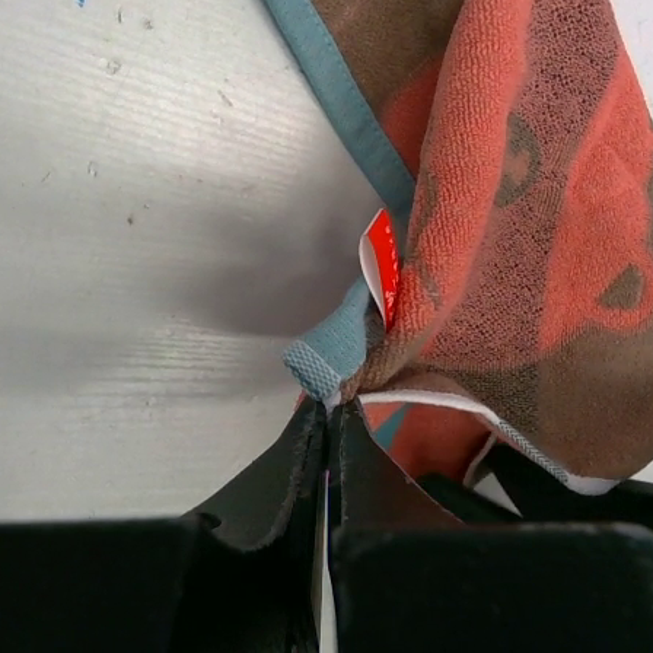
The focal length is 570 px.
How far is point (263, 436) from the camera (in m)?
0.219
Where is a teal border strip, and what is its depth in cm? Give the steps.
Pixel: (306, 34)
Edges: (316, 97), (352, 77)
Apparent span = √((352 - 316)² + (97 - 77)²) = 41 px
Real span ≈ 1.4 cm
Distance from the camera = focal length · real span / apparent span = 570 · 1.4 / 41 = 19.5 cm
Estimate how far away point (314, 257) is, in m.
0.211
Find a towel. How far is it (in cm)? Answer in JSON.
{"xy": [563, 328], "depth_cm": 24.6}
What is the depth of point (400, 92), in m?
0.207
